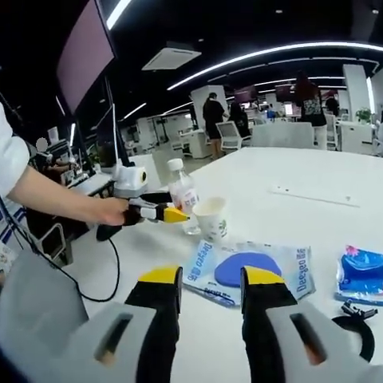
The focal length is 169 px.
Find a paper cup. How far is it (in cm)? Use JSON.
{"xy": [211, 218], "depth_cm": 30.9}
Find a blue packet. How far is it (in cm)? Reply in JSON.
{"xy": [231, 269], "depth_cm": 26.4}
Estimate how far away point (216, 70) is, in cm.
423.6
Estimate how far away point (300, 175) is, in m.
0.569
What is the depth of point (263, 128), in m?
1.113
